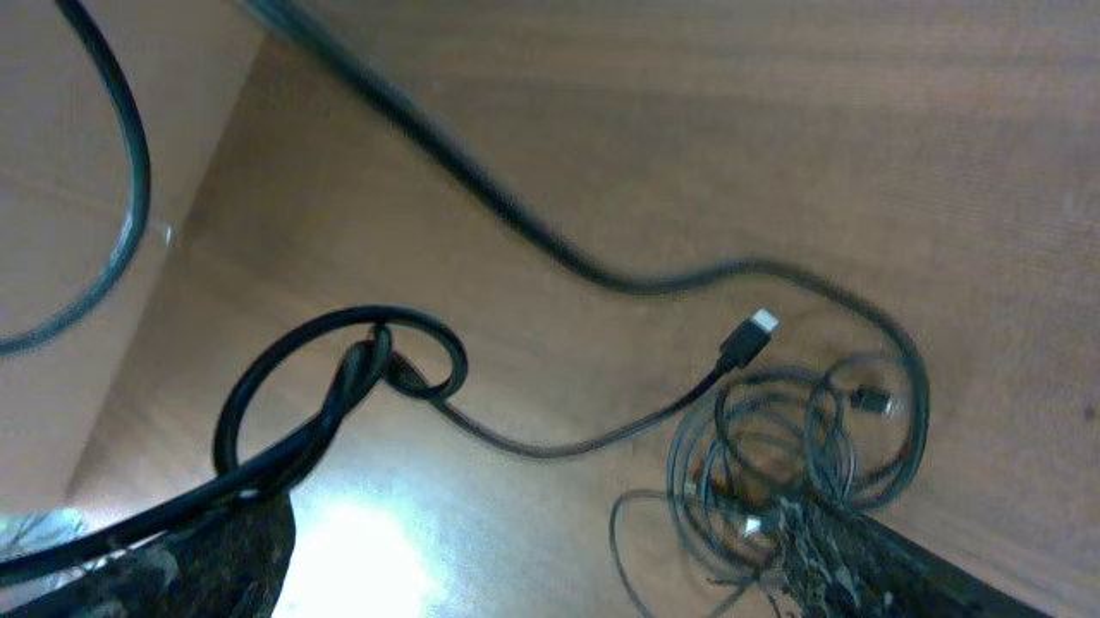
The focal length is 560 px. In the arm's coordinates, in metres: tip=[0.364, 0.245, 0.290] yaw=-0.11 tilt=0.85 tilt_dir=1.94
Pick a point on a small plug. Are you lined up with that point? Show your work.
Small plug: pixel (750, 335)
Where the gripper would land if it went straight down: (770, 492)
Error right in the picture ≈ -0.002 m
Error up in the picture ≈ 0.100 m
Picture right, in the arm's axes = (cos(yaw), sin(yaw)) = (cos(-0.11), sin(-0.11)) = (0.994, -0.110)
Picture up, in the arm's axes = (-sin(yaw), cos(yaw)) = (0.110, 0.994)
Move = error right × picture right + error up × picture up = -0.002 × (0.994, -0.110) + 0.100 × (0.110, 0.994) = (0.009, 0.100) m
Goal = tip + move = (0.364, 0.245) + (0.009, 0.100) = (0.373, 0.345) m
Length of the move = √(0.009² + 0.100²) = 0.100 m
Lined up (within 0.02 m)? 0.100 ≥ 0.02, so no
